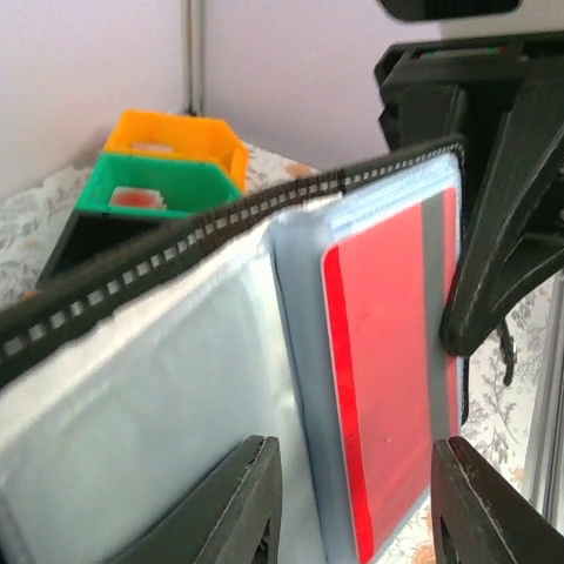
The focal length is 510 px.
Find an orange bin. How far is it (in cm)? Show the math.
Location: (150, 134)
Edges: (119, 123), (247, 160)
Apparent span = √((247 − 119)² + (160 − 123)²) = 133 px
Actual span ≈ 18.0 cm
Depth = focal length × actual span ÷ apparent span = 510 × 18.0 ÷ 133 = 69.0 cm
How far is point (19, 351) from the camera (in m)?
0.062
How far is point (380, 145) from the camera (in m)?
0.860
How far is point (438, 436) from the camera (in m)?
0.145
